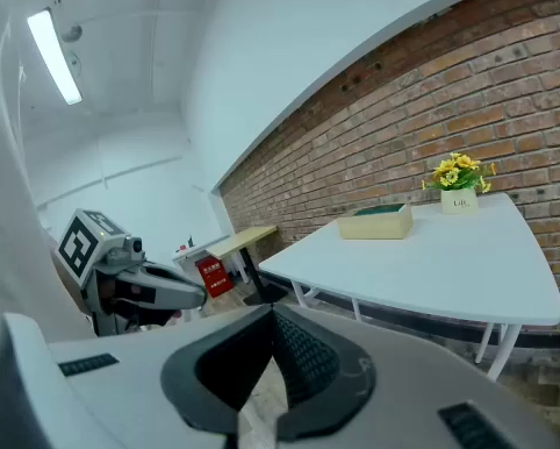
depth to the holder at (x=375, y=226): 0.50 m
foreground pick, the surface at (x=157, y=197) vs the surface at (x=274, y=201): the surface at (x=274, y=201)
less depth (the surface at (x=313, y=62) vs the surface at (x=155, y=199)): the surface at (x=313, y=62)
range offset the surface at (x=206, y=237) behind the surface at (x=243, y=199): 0.55 m
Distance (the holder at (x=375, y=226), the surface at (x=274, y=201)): 1.11 m
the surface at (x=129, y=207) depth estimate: 2.05 m
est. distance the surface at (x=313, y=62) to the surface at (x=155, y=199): 2.60 m
